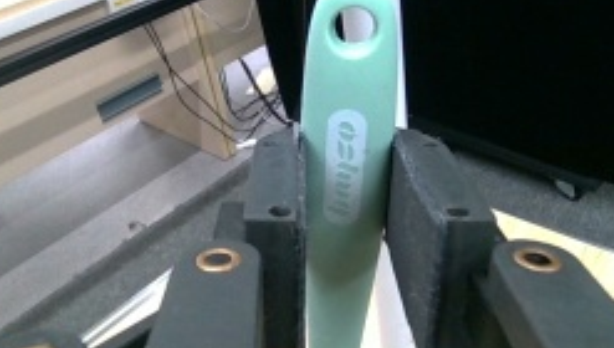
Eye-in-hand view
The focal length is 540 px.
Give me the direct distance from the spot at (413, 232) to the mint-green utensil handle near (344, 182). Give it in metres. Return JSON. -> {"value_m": 0.024}
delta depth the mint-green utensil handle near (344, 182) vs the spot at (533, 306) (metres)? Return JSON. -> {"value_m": 0.046}
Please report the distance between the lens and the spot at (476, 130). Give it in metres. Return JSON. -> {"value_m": 1.532}
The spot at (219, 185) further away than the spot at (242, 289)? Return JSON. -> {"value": true}
